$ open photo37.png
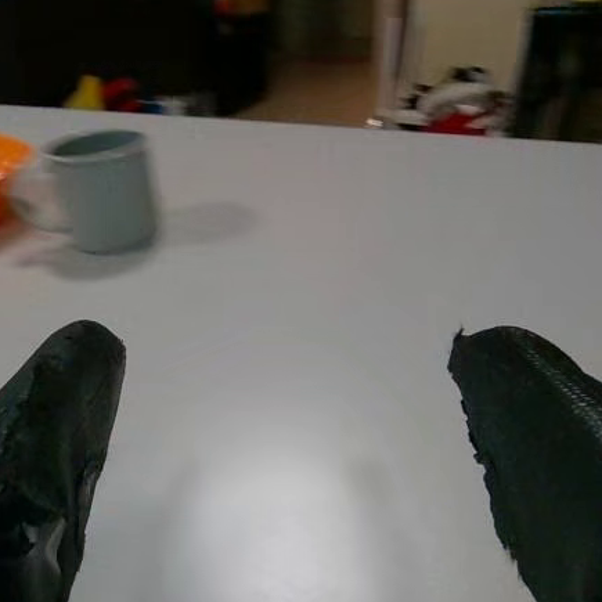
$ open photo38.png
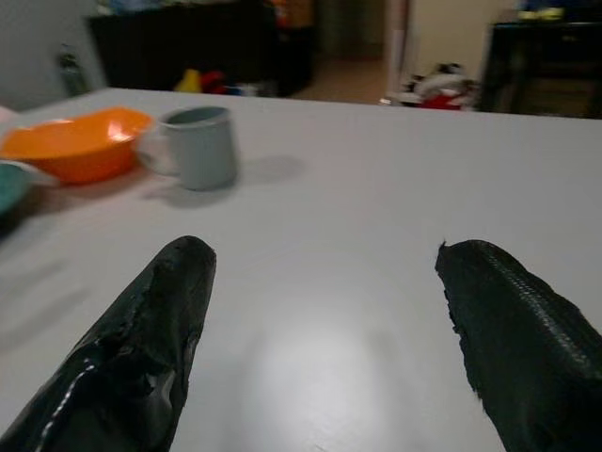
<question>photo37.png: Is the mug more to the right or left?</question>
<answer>left</answer>
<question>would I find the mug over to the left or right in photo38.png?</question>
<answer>left</answer>
